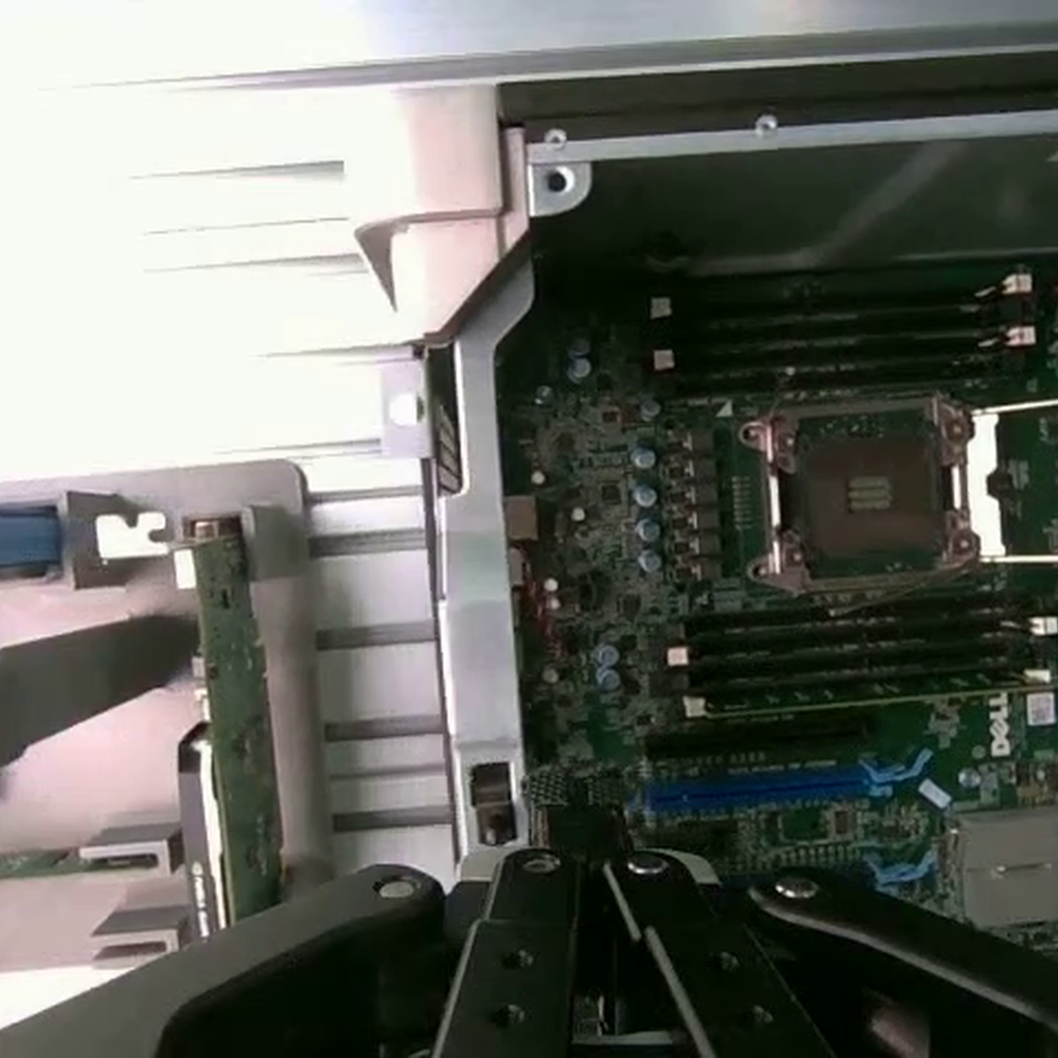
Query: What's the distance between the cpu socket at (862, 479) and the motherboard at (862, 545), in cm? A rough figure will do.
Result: 3 cm
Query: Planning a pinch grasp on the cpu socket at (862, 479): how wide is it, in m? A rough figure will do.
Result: 0.08 m
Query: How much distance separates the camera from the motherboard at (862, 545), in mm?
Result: 354 mm
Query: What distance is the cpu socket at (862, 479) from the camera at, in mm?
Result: 354 mm
